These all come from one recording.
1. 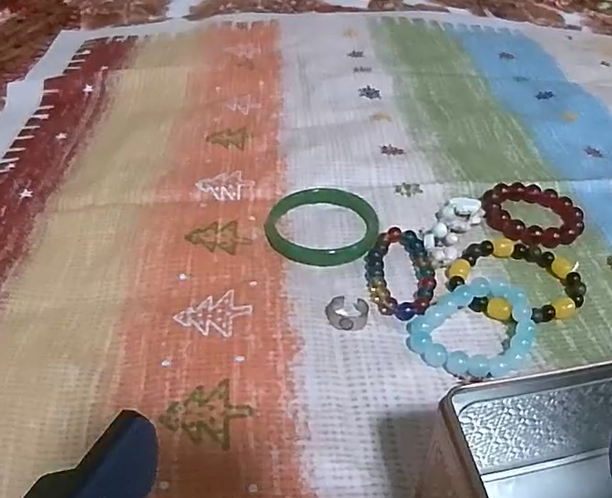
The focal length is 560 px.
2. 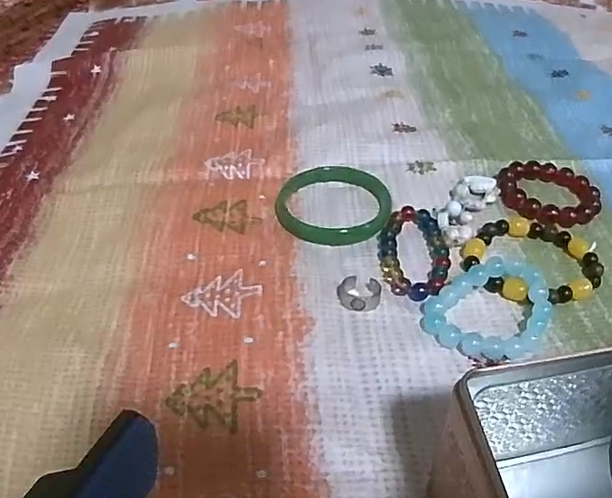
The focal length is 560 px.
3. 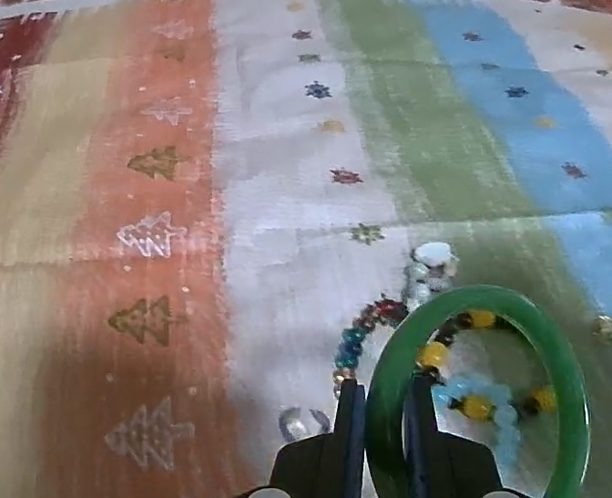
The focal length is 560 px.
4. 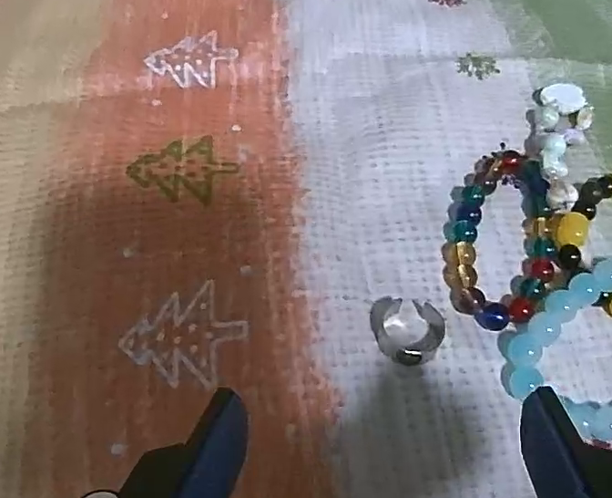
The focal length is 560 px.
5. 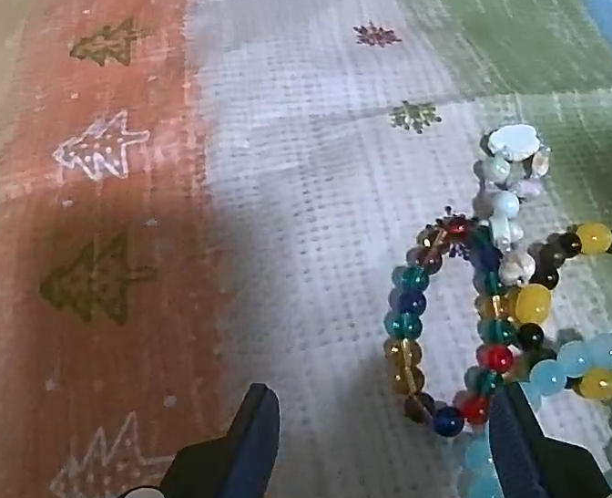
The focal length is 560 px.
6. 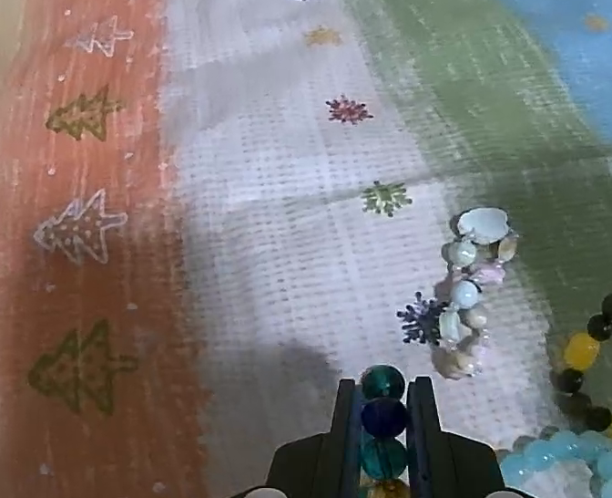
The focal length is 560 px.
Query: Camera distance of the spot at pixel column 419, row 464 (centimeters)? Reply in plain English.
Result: The camera is separated from the spot at pixel column 419, row 464 by 8.8 cm.
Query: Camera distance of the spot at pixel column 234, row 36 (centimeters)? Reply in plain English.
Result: The spot at pixel column 234, row 36 sits 30.3 cm from the camera.
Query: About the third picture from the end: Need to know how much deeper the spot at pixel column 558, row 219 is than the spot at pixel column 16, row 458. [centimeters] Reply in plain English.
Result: With the spot at pixel column 16, row 458 set to zero depth, the spot at pixel column 558, row 219 sits at 4.6 cm.
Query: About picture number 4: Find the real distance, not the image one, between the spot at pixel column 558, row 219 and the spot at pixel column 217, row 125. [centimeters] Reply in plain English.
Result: The spot at pixel column 558, row 219 and the spot at pixel column 217, row 125 sit about 14.3 cm from each other.
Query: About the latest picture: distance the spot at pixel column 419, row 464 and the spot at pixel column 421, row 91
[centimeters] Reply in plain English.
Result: The spot at pixel column 421, row 91 lies at a distance from the spot at pixel column 419, row 464 of about 23.3 cm.
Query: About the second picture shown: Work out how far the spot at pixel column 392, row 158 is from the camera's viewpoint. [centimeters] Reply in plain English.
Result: The estimated depth of the spot at pixel column 392, row 158 from the camera is 40.6 cm.
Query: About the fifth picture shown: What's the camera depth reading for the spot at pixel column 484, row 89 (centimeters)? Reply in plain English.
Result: Along the camera's viewing axis, the spot at pixel column 484, row 89 is 24.0 cm out.
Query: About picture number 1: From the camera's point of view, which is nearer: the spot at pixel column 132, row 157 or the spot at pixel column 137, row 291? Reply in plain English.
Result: Measured from the camera, the closer of the spot at pixel column 132, row 157 and the spot at pixel column 137, row 291 is the spot at pixel column 137, row 291.
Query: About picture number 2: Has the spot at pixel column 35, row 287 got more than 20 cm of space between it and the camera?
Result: Yes.
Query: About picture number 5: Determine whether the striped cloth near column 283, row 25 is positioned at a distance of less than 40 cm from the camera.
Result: Yes.
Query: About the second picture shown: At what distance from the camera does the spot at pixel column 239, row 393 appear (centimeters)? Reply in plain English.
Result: The range from the camera to the spot at pixel column 239, row 393 is 24.7 cm.
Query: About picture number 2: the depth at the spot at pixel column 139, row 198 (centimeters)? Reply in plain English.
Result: The camera's distance to the spot at pixel column 139, row 198 comes out to 37.4 cm.
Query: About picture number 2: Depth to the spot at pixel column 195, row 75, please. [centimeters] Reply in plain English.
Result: The picture puts the spot at pixel column 195, row 75 at a depth of 52.6 cm.
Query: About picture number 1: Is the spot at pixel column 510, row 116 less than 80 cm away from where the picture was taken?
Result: Yes.
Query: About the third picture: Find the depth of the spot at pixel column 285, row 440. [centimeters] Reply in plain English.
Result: The spot at pixel column 285, row 440 is at a depth of 25.0 cm.
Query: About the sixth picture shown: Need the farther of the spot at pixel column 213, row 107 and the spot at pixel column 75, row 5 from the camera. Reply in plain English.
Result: Between the spot at pixel column 213, row 107 and the spot at pixel column 75, row 5, the one lying at greater depth is the spot at pixel column 75, row 5.
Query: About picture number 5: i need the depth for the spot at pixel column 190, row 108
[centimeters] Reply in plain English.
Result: The spot at pixel column 190, row 108 lies at roughly 23.5 cm from the camera.
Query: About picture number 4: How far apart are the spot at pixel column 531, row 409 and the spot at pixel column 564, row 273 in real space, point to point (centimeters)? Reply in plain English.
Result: The estimated distance from the spot at pixel column 564, row 273 to the spot at pixel column 531, row 409 is 10.7 cm.
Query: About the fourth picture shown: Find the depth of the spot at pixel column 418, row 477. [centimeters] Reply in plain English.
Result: The spot at pixel column 418, row 477 is at a depth of 15.7 cm.
